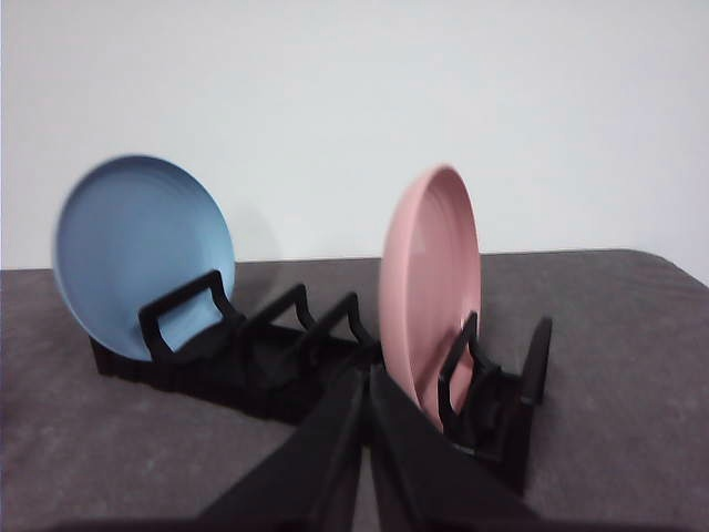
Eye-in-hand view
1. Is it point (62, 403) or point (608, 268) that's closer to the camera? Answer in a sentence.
Of point (608, 268) and point (62, 403), the one nearer the lens is point (62, 403).
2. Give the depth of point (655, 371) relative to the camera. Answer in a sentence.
Point (655, 371) sits 47.0 cm from the camera.
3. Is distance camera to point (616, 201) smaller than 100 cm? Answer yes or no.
Yes.
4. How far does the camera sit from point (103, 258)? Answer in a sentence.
In this image, the depth of point (103, 258) is roughly 45.8 cm.
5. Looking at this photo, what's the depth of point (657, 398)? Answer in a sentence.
The distance between the camera and point (657, 398) comes out to 43.4 cm.
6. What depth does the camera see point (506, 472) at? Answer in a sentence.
Looking through the camera, point (506, 472) is about 33.8 cm away.
